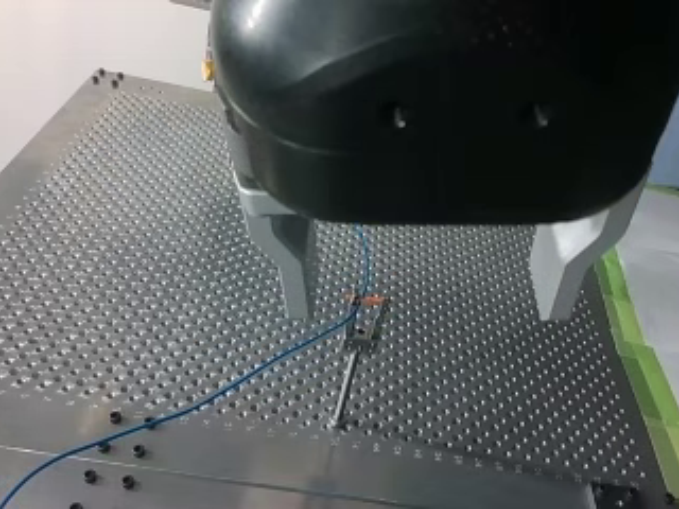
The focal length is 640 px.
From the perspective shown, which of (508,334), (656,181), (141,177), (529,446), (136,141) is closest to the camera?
(529,446)

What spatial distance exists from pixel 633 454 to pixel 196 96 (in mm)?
844

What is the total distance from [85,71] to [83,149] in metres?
0.800

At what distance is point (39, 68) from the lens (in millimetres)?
1612

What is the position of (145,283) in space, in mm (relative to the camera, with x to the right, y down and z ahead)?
(-214, 32, 728)

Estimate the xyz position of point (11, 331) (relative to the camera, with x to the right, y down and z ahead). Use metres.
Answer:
(-0.316, 0.075, 0.645)

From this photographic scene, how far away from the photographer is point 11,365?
24.20 inches

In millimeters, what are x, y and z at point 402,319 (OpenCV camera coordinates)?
(73, 76, 748)

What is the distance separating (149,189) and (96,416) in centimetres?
36.6

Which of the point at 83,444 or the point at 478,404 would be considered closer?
the point at 83,444

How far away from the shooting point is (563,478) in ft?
1.995

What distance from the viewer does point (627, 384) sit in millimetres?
722

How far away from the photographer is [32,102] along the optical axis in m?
1.673

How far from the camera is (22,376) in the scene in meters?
0.606

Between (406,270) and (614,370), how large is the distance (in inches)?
10.88

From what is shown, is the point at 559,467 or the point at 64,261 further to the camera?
the point at 64,261

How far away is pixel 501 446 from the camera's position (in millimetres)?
626

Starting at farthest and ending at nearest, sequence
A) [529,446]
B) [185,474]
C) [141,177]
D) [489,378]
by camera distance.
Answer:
1. [141,177]
2. [489,378]
3. [529,446]
4. [185,474]

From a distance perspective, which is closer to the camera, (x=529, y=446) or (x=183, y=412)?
(x=183, y=412)

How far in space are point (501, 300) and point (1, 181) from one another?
0.640m

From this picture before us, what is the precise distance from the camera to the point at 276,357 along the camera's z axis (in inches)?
25.27

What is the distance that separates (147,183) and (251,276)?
0.730 ft

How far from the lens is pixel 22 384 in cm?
59.9
